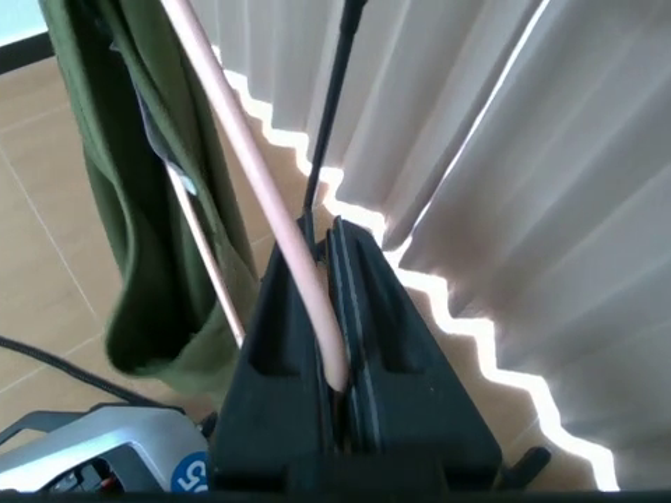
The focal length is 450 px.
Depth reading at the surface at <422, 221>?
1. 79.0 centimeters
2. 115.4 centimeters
2
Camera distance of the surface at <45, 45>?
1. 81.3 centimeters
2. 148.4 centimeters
2
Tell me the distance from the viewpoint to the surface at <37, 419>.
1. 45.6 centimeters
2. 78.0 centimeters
2
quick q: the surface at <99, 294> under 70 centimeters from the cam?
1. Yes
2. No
2
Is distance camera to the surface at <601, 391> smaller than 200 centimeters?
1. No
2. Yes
2
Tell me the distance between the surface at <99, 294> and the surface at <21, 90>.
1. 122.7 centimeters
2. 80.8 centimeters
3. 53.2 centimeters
2
